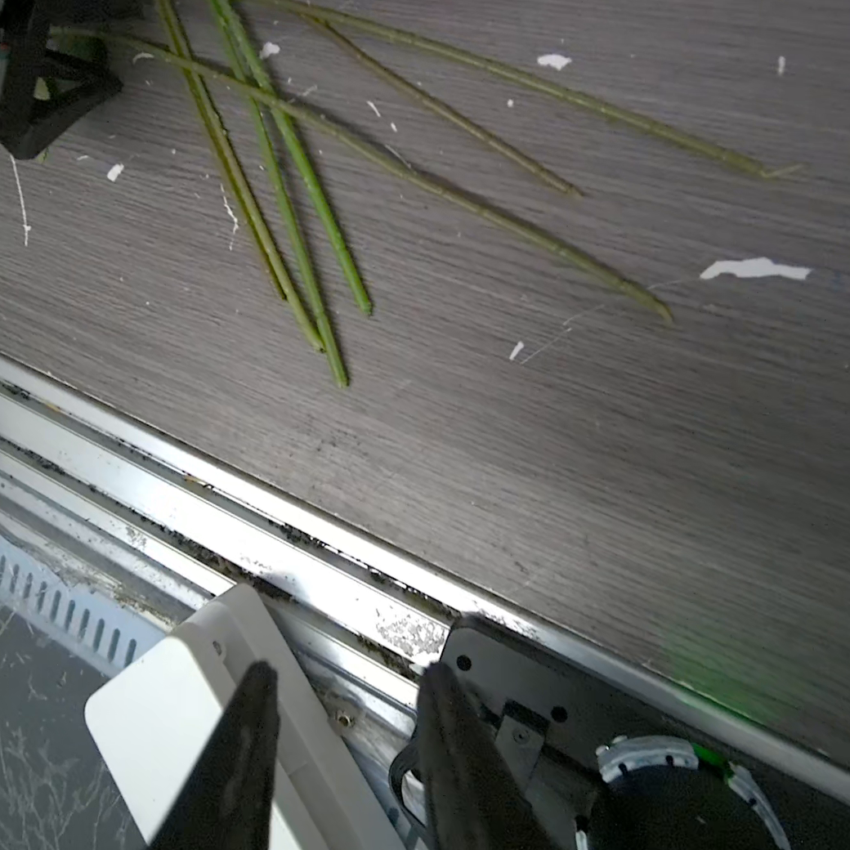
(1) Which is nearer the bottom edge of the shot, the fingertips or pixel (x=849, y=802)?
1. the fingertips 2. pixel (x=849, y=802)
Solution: 2. pixel (x=849, y=802)
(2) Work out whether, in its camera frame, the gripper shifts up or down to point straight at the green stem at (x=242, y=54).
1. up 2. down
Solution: 1. up
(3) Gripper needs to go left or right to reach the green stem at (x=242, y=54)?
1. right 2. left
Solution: 2. left
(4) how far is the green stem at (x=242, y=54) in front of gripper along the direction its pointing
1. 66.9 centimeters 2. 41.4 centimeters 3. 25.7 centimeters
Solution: 3. 25.7 centimeters
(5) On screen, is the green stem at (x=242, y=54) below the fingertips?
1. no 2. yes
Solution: 1. no
